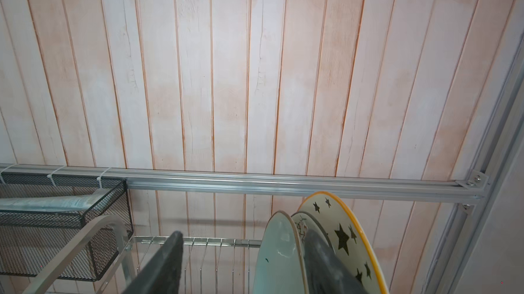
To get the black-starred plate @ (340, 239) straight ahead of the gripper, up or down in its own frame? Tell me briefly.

You'd move down.

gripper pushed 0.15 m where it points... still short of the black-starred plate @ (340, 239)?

no

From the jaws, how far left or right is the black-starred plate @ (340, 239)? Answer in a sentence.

The off-center distance of the black-starred plate @ (340, 239) from the gripper centerline is 3.8 in to the right.

